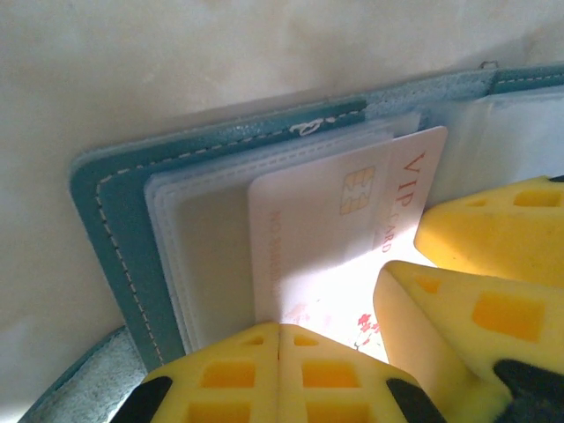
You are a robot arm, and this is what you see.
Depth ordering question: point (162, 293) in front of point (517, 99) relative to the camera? Yep.
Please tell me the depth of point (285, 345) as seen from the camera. The camera is 0.078 m from point (285, 345).
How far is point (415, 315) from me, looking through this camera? Point (415, 315) sits about 0.068 m away.
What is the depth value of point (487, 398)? The depth is 0.050 m.
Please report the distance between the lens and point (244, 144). 0.064 m or so.
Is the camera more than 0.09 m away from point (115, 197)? Nope.
